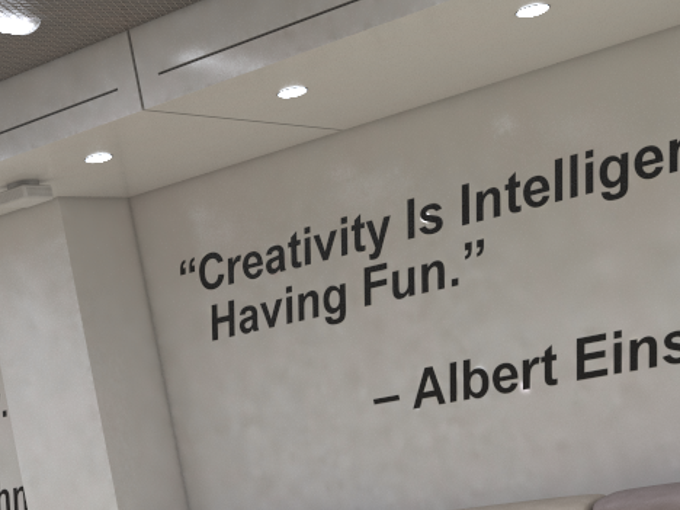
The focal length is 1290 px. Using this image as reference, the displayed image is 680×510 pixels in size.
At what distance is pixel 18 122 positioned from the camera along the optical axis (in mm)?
8484

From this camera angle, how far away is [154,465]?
419 inches

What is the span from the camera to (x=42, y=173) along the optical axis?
9.28 meters

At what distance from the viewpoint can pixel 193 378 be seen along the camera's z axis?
10819 millimetres

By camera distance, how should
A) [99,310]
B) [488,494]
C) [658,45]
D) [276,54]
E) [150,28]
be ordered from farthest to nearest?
[99,310], [488,494], [658,45], [150,28], [276,54]

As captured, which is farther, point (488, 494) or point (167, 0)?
point (488, 494)

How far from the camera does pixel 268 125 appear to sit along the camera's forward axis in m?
9.17

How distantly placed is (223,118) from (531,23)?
218 centimetres

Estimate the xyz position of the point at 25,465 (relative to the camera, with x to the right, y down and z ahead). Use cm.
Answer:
(-262, 176, 1070)

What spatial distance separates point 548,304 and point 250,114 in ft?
8.16

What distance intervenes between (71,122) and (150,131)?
0.56 m

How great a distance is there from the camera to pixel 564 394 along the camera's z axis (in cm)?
907

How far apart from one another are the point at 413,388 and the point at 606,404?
5.03 ft

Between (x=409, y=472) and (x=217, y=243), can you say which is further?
(x=217, y=243)

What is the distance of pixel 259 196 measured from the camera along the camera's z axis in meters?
10.4

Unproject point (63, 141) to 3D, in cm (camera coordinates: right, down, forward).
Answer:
(-178, -72, 837)

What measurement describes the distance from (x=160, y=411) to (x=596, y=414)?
383 centimetres

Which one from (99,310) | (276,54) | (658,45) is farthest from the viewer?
(99,310)

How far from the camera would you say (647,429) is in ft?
28.8

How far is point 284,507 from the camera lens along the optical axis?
10375mm

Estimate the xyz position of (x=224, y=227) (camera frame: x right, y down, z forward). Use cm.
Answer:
(-95, -22, 1060)

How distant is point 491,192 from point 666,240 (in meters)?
1.33
